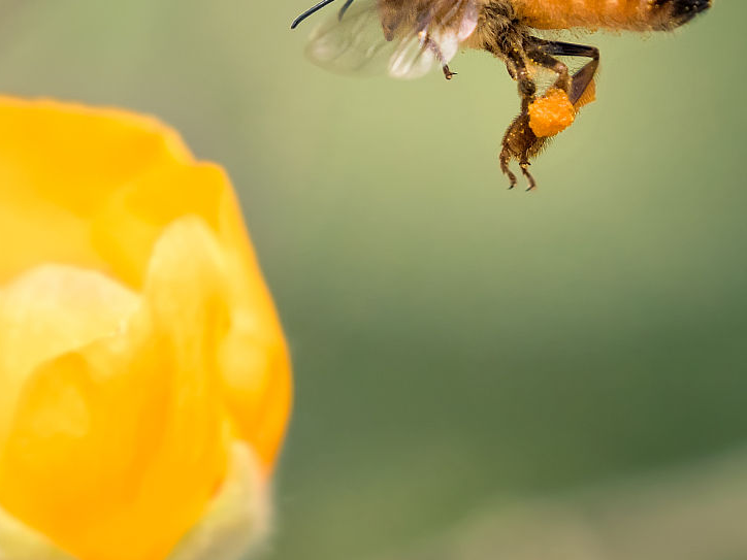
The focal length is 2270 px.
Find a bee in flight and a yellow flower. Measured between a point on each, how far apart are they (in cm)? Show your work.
Bee in flight: pixel (502, 17), depth ~ 7.2 cm
Yellow flower: pixel (61, 357), depth ~ 6.6 cm
Offset across the image ~ 1.7 cm
Depth offset = 7.2 - 6.6 = 0.6 cm
Distance = sqrt(offset across the image**2 + depth offset**2) = sqrt(1.7**2 + 0.6**2) = 1.8 cm
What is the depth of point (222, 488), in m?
0.069
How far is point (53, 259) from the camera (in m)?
0.074
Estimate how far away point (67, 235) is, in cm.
7.4
